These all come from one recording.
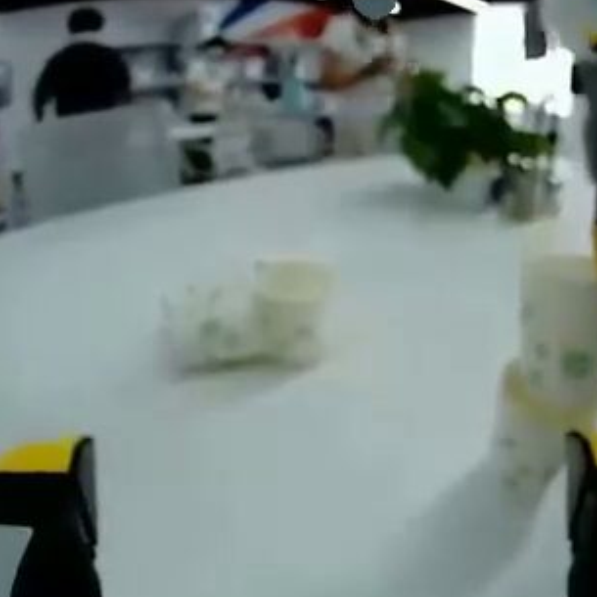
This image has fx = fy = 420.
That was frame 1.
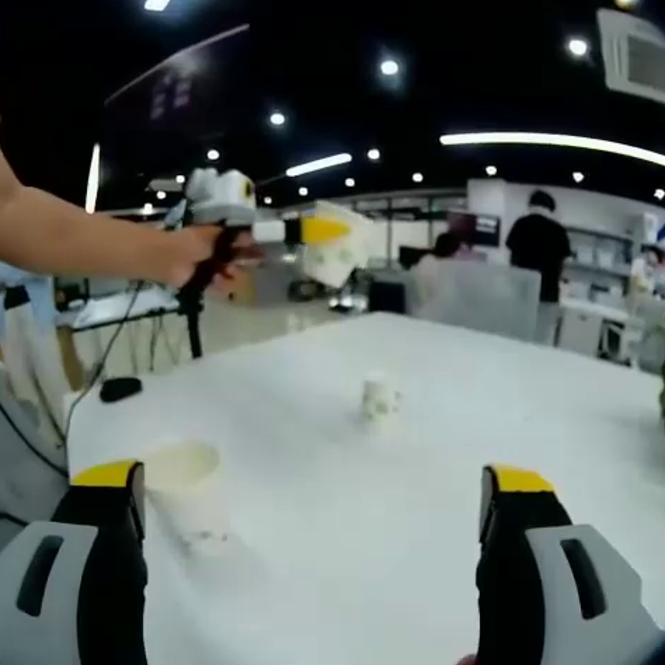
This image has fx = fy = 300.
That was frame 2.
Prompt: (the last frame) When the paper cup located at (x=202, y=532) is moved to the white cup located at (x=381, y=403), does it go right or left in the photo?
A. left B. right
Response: B

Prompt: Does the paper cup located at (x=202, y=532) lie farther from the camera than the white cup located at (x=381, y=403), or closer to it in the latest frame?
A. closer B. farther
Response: A

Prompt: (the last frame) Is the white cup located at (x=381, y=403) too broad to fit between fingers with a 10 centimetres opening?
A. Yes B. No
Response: B

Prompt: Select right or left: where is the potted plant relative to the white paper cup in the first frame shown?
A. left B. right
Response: B

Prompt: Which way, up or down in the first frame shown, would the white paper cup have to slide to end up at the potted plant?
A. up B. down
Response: A

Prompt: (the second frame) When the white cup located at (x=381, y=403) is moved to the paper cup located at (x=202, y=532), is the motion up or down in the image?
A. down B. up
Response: A

